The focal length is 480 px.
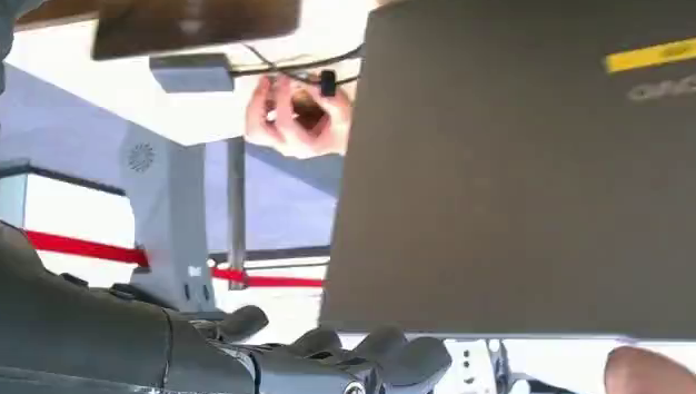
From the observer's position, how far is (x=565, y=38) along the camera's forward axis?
0.921ft

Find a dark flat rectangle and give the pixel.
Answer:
(196, 1)

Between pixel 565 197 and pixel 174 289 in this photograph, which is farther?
pixel 174 289

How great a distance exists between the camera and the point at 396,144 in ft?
0.932

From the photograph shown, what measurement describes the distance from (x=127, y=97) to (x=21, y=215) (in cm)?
297.1

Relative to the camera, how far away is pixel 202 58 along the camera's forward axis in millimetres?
416

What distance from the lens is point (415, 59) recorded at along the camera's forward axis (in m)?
0.320

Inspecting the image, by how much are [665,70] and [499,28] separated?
9.6 centimetres

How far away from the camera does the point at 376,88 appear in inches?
12.56

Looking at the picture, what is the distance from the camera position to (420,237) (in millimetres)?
243

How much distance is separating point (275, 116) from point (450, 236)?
0.915 feet

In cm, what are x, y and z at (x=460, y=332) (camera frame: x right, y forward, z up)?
(4.8, 20.8, -5.8)

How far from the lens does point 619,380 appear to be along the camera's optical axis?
689mm

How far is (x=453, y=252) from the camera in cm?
23.1

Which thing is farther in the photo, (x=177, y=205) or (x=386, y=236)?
(x=177, y=205)

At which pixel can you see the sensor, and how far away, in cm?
(188, 70), 41.8 cm

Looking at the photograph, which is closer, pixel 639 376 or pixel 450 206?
pixel 450 206

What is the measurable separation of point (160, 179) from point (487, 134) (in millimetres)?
1287

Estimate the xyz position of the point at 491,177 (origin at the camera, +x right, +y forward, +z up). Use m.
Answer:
(0.072, 0.247, 0.010)
